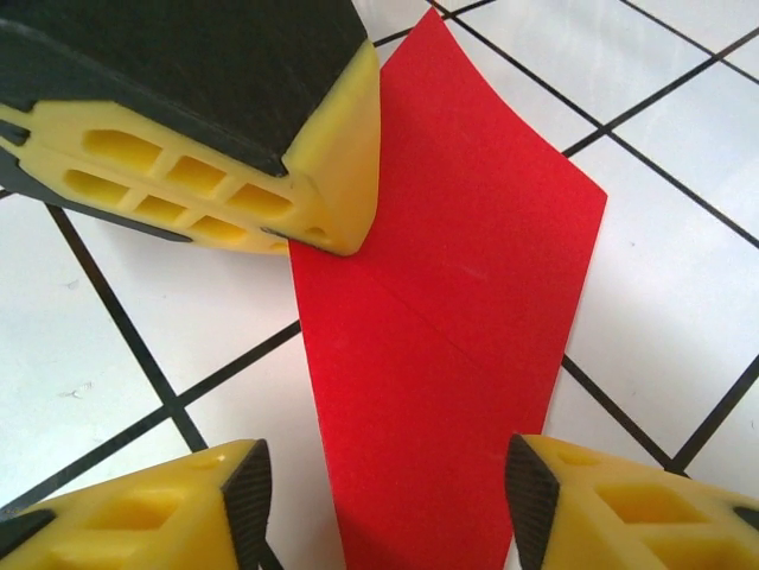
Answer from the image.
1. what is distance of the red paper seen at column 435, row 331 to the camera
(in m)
0.135 m.
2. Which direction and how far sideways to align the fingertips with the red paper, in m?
For the red paper: 0.014 m right.
